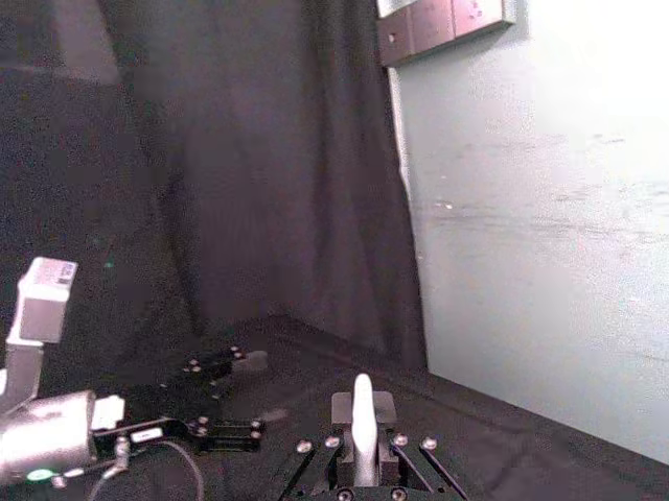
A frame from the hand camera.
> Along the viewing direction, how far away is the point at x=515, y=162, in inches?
28.0
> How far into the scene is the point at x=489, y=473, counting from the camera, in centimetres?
38.2
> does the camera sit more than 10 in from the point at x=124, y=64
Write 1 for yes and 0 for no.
1
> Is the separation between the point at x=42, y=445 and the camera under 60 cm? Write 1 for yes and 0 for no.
1
